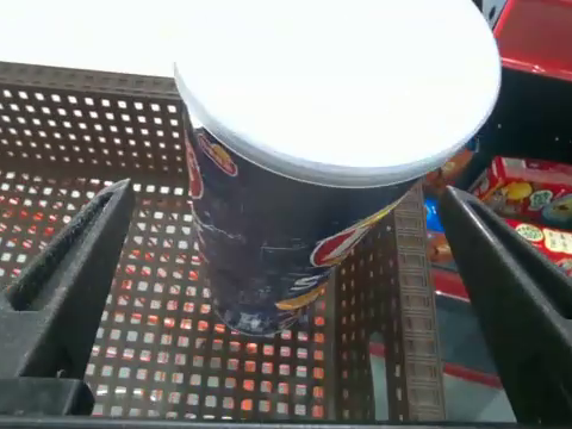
> distance camera point [1, 182]
In inches, please.
10.9
> How far from the camera would you say point [547, 32] is (inches)?
9.9
> I want to know how far point [1, 182] is from point [14, 361]. In inches, please.
10.8
> Can you tell if point [128, 262] is closer to the camera than point [14, 361]? (Y/N)
N
> Between point [128, 262] and point [547, 32], what's the distance (inches)?
12.0
